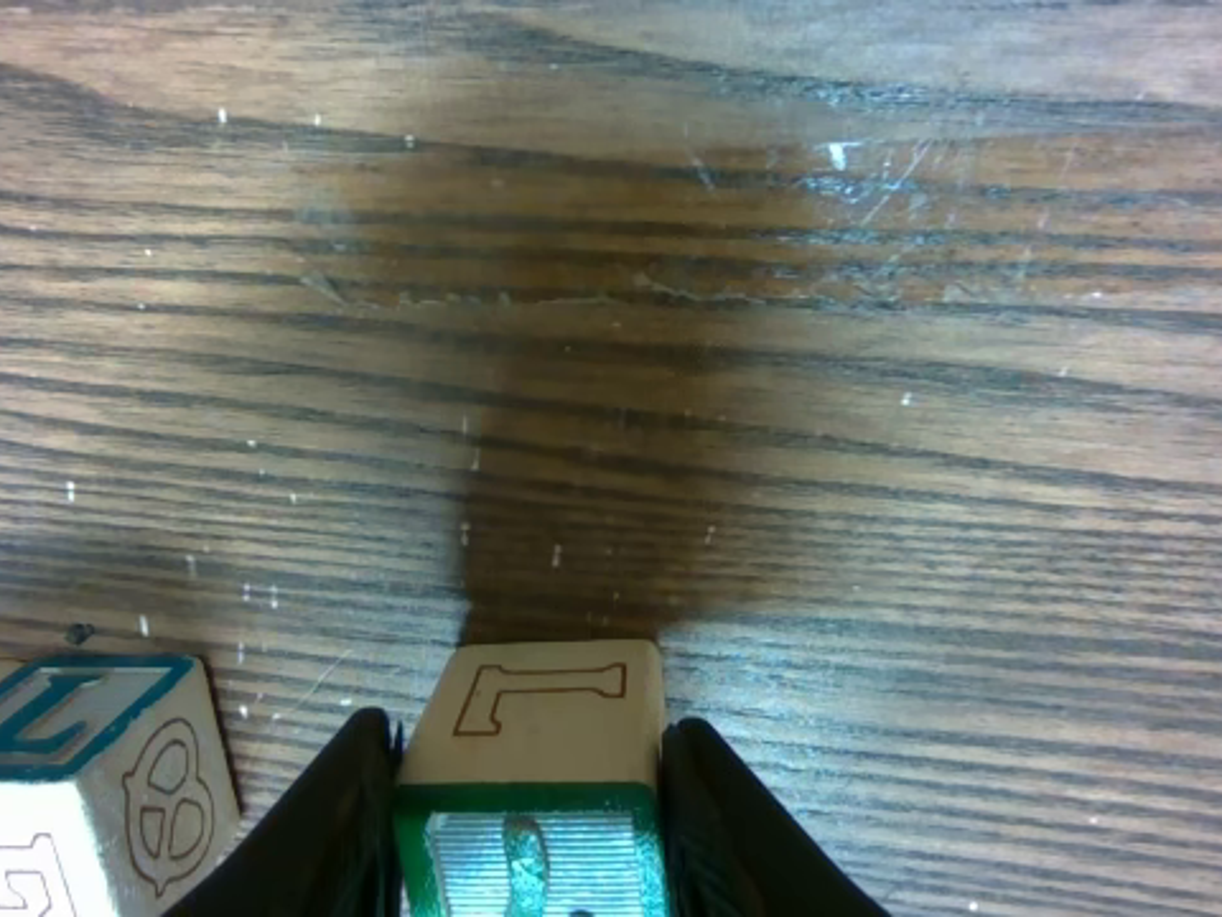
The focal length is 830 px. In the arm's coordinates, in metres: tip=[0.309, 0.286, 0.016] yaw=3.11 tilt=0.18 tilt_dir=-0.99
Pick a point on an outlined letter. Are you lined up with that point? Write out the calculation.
Outlined letter: pixel (540, 694)
Spot straight below the gripper: (553, 758)
Gap right in the image ≈ -0.003 m
Gap up in the image ≈ 0.004 m
Image right, in the arm's axes = (cos(yaw), sin(yaw)) = (cos(3.11), sin(3.11)) = (-1.000, 0.032)
Image up, in the arm's axes = (-sin(yaw), cos(yaw)) = (-0.032, -1.000)
Move = gap right × image right + gap up × image up = -0.003 × (-1.000, 0.032) + 0.004 × (-0.032, -1.000) = (0.003, -0.004) m
Goal = tip + move = (0.309, 0.286) + (0.003, -0.004) = (0.312, 0.282) m
Distance to move = √(0.003² + (-0.004)²) = 0.005 m
Lined up (within 0.02 m)? 0.005 < 0.02, so yes
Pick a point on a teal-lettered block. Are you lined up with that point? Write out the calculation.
Teal-lettered block: pixel (31, 742)
Spot straight below the gripper: (553, 758)
Gap right in the image ≈ -0.069 m
Gap up in the image ≈ -0.006 m
Image right, in the arm's axes = (cos(yaw), sin(yaw)) = (cos(3.11), sin(3.11)) = (-1.000, 0.032)
Image up, in the arm's axes = (-sin(yaw), cos(yaw)) = (-0.032, -1.000)
Move = gap right × image right + gap up × image up = -0.069 × (-1.000, 0.032) + (-0.006) × (-0.032, -1.000) = (0.069, 0.004) m
Goal = tip + move = (0.309, 0.286) + (0.069, 0.004) = (0.378, 0.290) m
Distance to move = √(0.069² + 0.004²) = 0.069 m
Lined up (within 0.02 m)? 0.069 ≥ 0.02, so no
